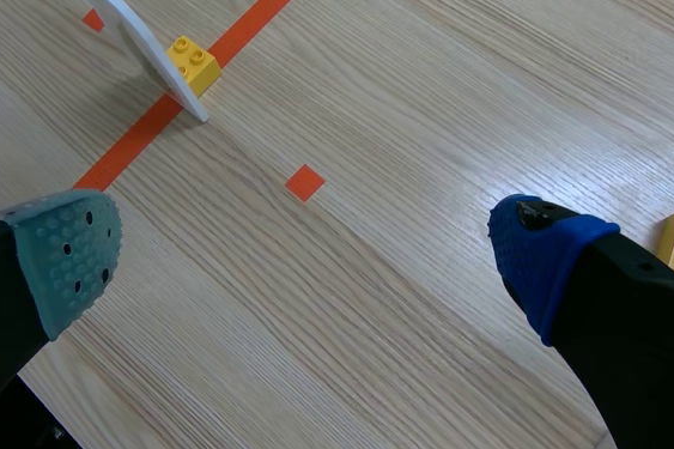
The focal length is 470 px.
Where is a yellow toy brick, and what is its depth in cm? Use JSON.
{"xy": [199, 66], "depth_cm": 32.2}
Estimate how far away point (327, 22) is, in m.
0.347
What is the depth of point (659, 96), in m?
0.315
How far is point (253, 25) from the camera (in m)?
0.350
